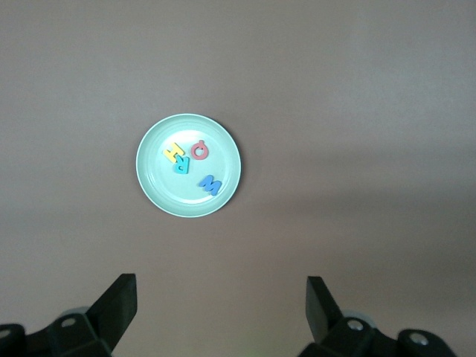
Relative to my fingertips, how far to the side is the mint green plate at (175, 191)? Roughly 11.9 cm to the left for the mint green plate.
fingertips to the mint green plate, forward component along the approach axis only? Approx. 41.5 cm.
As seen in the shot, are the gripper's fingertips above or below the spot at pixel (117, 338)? In the shot, the gripper's fingertips are above the spot at pixel (117, 338).
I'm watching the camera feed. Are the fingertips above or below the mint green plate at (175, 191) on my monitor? In the shot, the fingertips are below the mint green plate at (175, 191).
